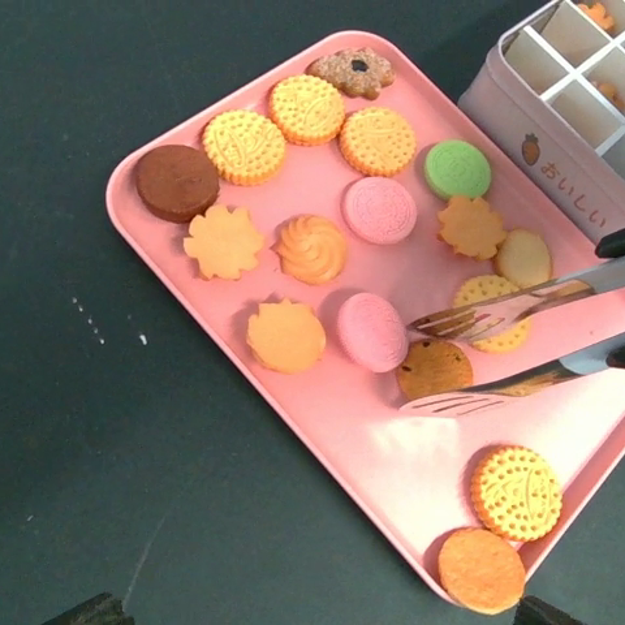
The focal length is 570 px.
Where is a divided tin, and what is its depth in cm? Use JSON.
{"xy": [544, 145], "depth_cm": 34.2}
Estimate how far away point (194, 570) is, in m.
0.265
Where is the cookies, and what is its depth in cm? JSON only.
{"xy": [310, 249], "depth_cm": 31.3}
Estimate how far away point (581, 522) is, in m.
0.308
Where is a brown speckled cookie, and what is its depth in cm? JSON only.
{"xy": [432, 369], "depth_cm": 30.8}
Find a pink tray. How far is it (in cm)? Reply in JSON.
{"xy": [389, 475], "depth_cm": 29.3}
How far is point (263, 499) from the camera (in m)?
0.281
